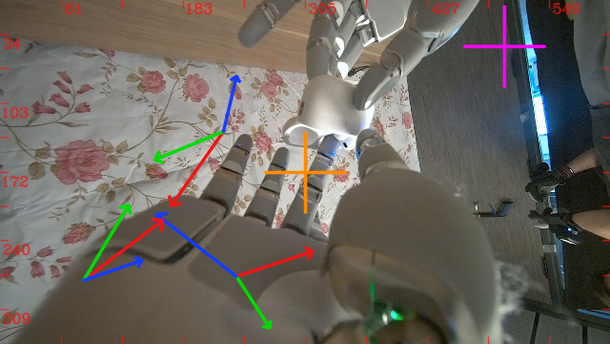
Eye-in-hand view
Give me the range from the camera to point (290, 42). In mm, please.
563 mm

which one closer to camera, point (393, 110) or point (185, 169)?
point (185, 169)

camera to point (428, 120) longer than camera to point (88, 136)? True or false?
true

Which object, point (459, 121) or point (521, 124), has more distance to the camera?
point (459, 121)

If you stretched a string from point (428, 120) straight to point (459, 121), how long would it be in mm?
216 mm

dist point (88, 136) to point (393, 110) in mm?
1053 mm

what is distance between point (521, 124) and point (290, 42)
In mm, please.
1648 mm

